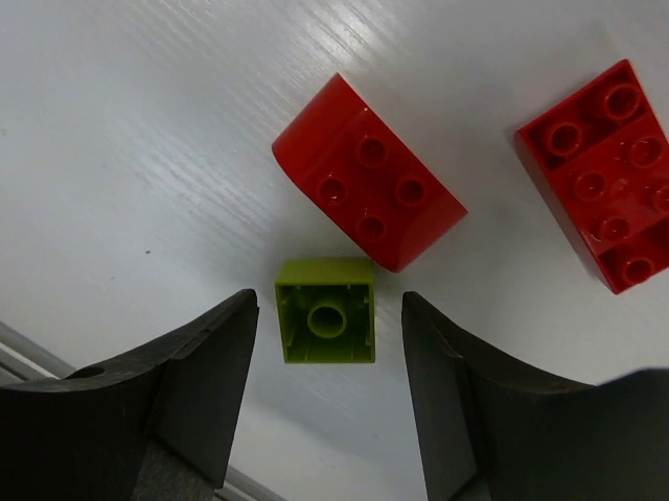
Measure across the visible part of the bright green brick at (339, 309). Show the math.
Actual size ~ 3.1 cm
Endpoints: (279, 311), (374, 309)
Size in pixels = sqrt((374 - 279)**2 + (311 - 309)**2) = 95 px
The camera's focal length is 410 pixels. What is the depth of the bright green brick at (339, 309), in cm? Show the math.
Depth = focal length * actual size / size in pixels = 410 * 3.1 / 95 = 13.4 cm
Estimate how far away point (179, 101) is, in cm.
13.5
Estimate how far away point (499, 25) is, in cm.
12.1
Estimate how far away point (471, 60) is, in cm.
12.5
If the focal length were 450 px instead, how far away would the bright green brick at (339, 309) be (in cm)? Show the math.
Depth = focal length * actual size / size in pixels = 450 * 3.1 / 95 = 14.7 cm
